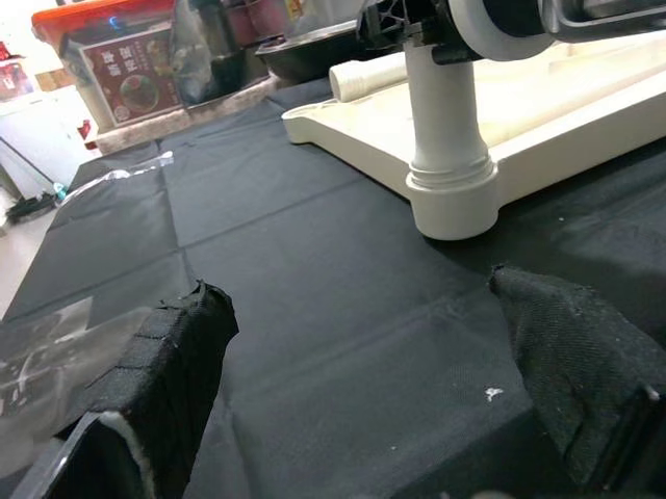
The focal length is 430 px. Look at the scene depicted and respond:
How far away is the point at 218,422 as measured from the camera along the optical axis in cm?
18.5

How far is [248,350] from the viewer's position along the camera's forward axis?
22.2cm

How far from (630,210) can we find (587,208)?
21 millimetres

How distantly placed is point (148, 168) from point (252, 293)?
0.411 metres

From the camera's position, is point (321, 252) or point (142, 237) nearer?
point (321, 252)

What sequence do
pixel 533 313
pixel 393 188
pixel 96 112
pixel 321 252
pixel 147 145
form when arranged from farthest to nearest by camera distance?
pixel 96 112, pixel 147 145, pixel 393 188, pixel 321 252, pixel 533 313

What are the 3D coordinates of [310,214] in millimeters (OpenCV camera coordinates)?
(-24, -28, 347)

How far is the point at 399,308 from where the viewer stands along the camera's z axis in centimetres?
22.3

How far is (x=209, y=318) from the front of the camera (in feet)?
0.293

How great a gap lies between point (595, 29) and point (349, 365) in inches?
6.09

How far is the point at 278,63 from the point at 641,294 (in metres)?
0.875

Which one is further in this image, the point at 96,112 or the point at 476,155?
the point at 96,112

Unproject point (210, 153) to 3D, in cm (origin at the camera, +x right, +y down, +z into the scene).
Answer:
(-17.8, -13.1, 58.8)

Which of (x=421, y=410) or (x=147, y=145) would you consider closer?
(x=421, y=410)

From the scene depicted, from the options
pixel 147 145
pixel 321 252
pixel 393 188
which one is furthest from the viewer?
pixel 147 145

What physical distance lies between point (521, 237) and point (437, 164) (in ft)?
0.216

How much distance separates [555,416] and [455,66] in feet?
0.592

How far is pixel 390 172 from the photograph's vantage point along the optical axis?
12.91 inches

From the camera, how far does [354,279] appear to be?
255mm

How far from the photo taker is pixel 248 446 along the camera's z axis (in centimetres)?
17.1

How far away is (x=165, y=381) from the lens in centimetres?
7.0

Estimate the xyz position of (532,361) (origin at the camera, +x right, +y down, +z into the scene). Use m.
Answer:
(0.039, 0.023, 0.087)

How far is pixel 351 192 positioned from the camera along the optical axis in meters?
0.365
